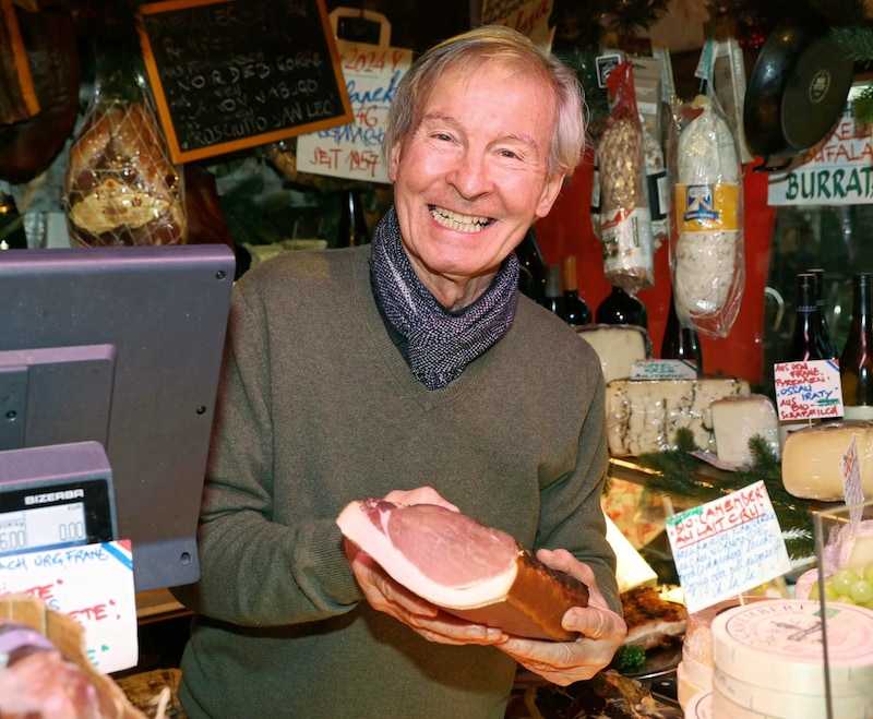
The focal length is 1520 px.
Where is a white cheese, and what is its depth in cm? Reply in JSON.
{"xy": [664, 412], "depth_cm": 207.5}
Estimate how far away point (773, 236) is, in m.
2.265
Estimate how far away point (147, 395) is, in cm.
115.6
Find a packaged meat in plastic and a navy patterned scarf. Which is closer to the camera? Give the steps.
Packaged meat in plastic: pixel (707, 223), depth ~ 202.3 cm
Navy patterned scarf: pixel (430, 319), depth ~ 169.1 cm
Comparison: 169.1 < 202.3
Closer: navy patterned scarf
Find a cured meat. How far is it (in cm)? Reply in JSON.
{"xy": [465, 566], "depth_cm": 136.1}
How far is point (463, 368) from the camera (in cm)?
171.5
